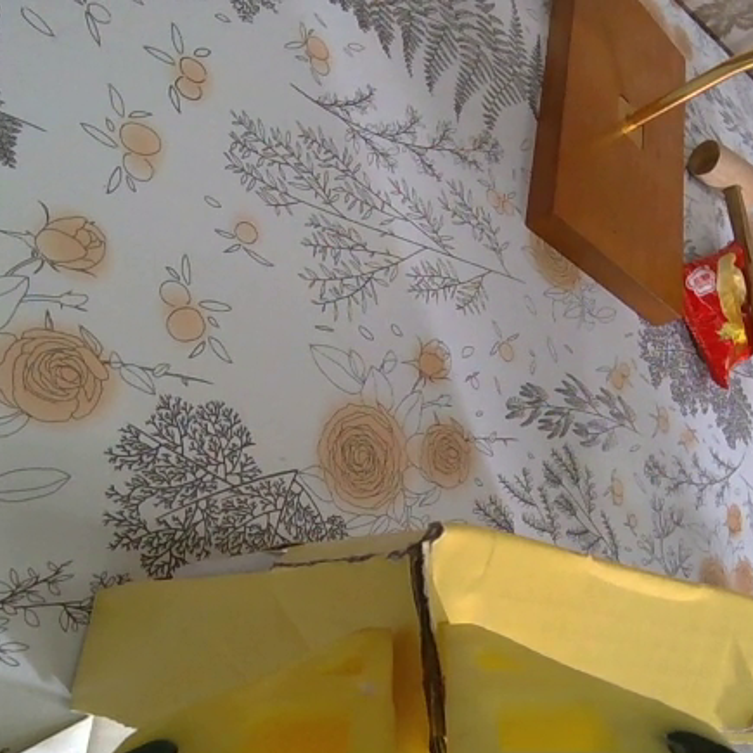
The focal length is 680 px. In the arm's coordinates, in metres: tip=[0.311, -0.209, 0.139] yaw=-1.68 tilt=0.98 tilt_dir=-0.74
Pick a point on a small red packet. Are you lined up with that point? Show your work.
Small red packet: at (715, 307)
Where the gripper would land if lowered vertically: (420, 663)
Gap right in the picture: about 0.328 m
Gap up in the picture: about 0.188 m
Picture right, in the arm's axes = (cos(yaw), sin(yaw)) = (cos(-1.68), sin(-1.68)) = (-0.109, -0.994)
Picture up, in the arm's axes = (-sin(yaw), cos(yaw)) = (0.994, -0.109)
Move = gap right * picture right + gap up * picture up = 0.328 * (-0.109, -0.994) + 0.188 * (0.994, -0.109) = (0.151, -0.347) m
New position = tip + move = (0.311, -0.209) + (0.151, -0.347) = (0.462, -0.556) m
Distance to move = sqrt(0.151^2 + (-0.347)^2) = 0.378 m
Lined up (within 0.02 m)? 0.378 >= 0.02, so no
